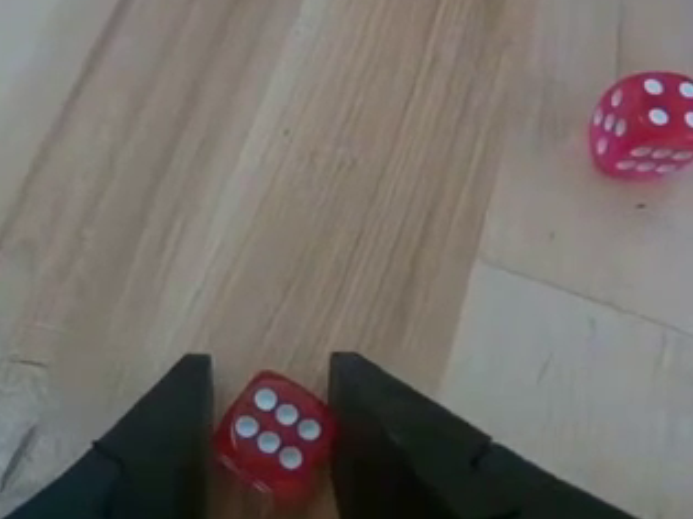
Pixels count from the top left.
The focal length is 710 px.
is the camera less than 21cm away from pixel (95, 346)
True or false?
true
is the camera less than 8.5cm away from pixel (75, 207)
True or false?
false
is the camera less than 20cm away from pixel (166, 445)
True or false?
true
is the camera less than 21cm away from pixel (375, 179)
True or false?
true
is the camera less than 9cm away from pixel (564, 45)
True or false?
false
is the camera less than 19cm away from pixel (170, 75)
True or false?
true
